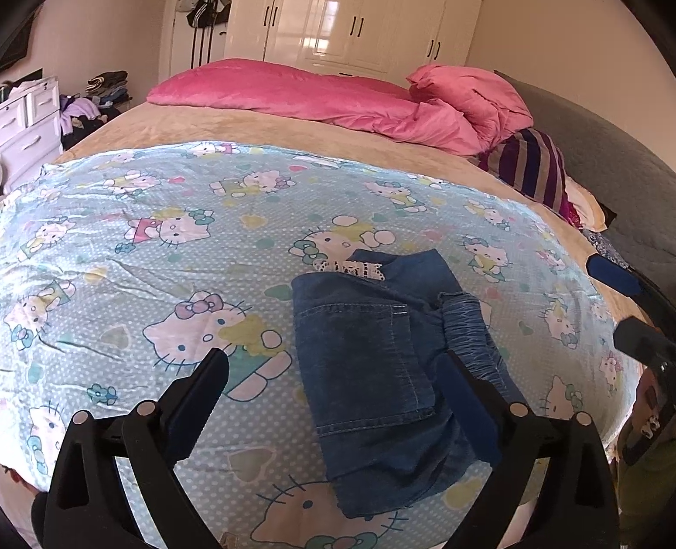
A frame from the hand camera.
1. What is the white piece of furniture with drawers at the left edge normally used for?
Storing clothes and other belongings
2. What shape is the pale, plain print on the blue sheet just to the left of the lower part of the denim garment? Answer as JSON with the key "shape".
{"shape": "heart"}
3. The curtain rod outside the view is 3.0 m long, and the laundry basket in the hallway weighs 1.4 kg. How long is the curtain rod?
The curtain rod is 3.0 m long.
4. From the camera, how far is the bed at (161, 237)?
About 26.9 centimeters
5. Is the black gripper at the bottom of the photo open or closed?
It is open
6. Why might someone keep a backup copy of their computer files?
A backup lets them recover the files if the originals are lost or damaged.
